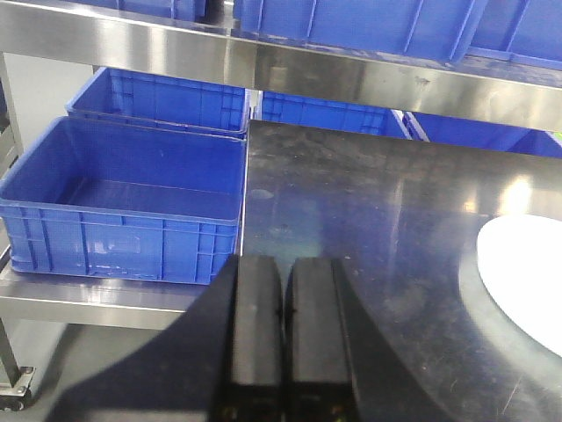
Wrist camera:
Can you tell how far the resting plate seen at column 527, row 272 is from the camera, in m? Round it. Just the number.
0.40
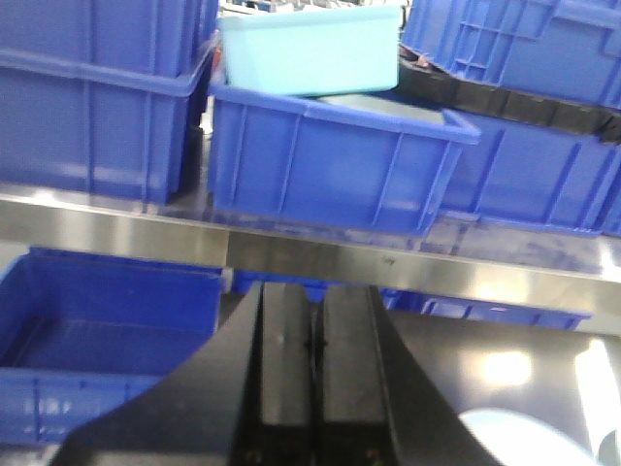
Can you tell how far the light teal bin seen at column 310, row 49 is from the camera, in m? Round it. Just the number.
0.58
